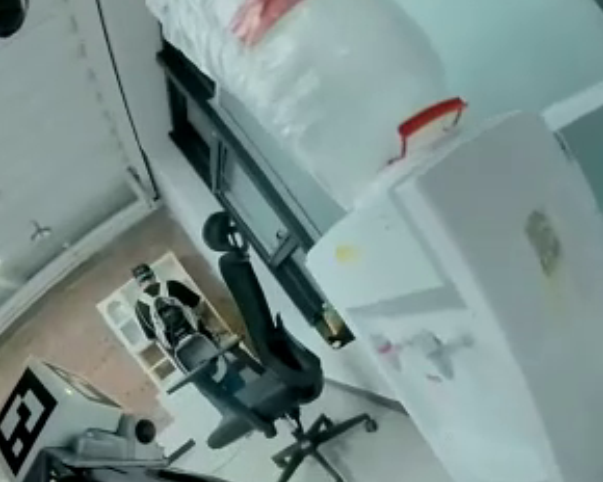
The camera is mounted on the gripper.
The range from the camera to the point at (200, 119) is 2.62m.
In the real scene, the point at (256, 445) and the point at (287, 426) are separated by 0.89m, point to point.
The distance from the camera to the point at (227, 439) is 1.09m.
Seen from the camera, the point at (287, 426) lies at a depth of 1.31m.
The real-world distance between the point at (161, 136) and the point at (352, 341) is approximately 2.63m.
